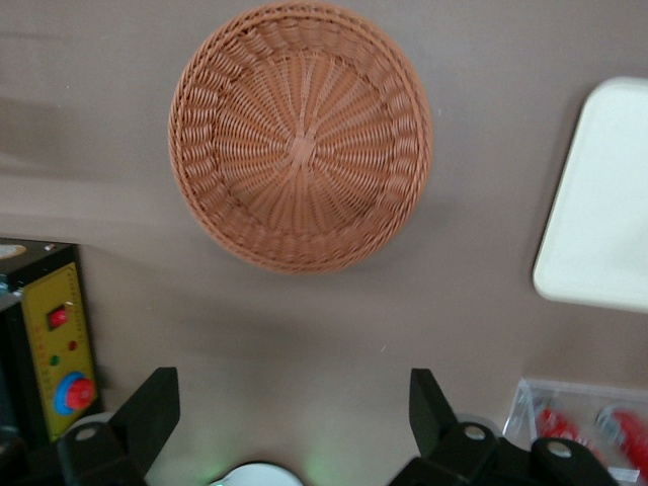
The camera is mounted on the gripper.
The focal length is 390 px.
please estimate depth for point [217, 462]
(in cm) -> 65.9 centimeters
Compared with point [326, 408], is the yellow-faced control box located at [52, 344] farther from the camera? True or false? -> False
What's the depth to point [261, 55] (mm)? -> 439 millimeters
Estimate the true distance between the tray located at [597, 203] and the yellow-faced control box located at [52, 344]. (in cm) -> 70.9 centimeters
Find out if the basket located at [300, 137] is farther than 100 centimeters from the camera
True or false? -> False
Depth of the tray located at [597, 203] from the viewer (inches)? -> 18.7 inches
